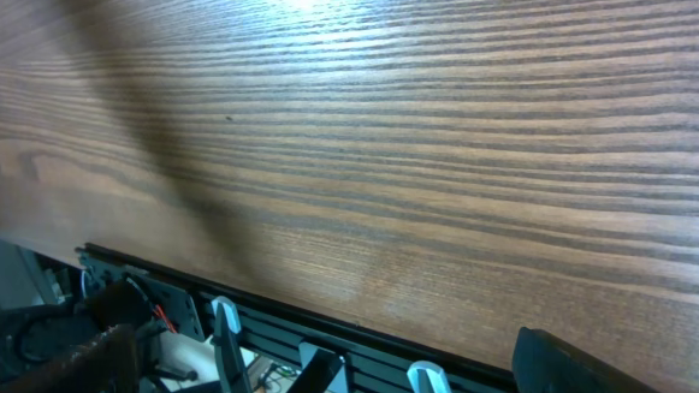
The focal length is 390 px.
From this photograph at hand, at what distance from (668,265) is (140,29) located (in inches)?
15.17

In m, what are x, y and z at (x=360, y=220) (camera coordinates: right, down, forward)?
(0.007, 0.017, 0.278)

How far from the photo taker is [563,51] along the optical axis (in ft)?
0.602

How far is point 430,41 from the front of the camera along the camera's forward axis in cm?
20.9

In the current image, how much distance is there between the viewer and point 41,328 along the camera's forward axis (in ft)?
1.081

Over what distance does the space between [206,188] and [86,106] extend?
0.564 feet

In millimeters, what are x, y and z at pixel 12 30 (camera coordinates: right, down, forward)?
(-360, -177, 402)

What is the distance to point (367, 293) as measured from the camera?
11.93 inches

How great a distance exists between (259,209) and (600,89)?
0.245 metres

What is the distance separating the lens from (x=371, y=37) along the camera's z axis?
223mm

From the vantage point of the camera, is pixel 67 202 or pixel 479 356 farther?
pixel 67 202

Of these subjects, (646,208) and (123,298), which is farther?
(123,298)

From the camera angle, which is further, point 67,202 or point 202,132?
point 67,202

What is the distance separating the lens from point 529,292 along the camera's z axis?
0.780 feet

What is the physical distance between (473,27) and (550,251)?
0.129m

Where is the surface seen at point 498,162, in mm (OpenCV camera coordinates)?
(81, -18, 217)

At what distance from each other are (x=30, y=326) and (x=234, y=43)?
0.301m

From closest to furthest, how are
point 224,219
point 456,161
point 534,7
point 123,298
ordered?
point 534,7 < point 456,161 < point 224,219 < point 123,298

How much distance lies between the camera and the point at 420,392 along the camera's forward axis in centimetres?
27.8

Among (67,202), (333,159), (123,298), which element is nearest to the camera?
(333,159)

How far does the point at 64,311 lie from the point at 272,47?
0.316m

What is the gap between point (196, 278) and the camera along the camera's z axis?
41.1 centimetres

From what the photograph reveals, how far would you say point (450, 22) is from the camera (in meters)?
0.201
